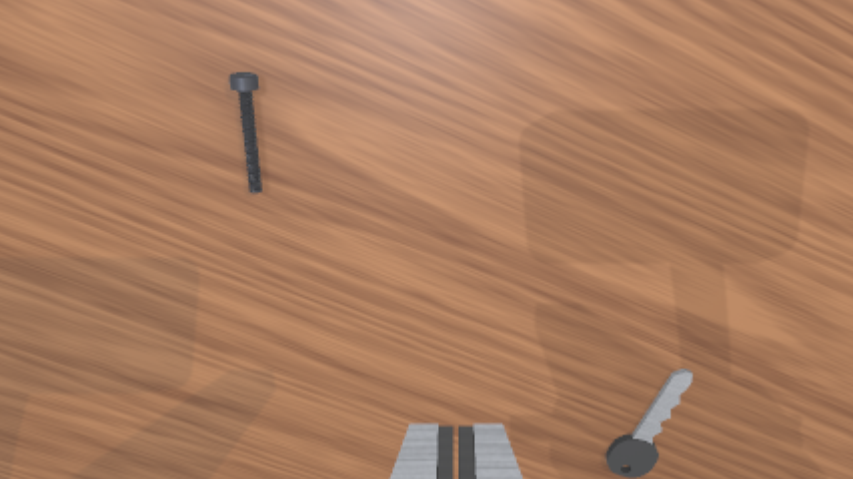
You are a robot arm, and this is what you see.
**Please report the distance between the fingertips and the spot at x=541, y=251. In cm, please.**
11.6 cm

**Please report the distance between the fingertips and the spot at x=207, y=141. In cm, please.**
13.5 cm

**Please report the distance between the fingertips and the bolt at x=249, y=127. In cm, please.**
12.4 cm

**Please report the distance between the fingertips and the key at x=641, y=439. In cm, please.**
15.8 cm

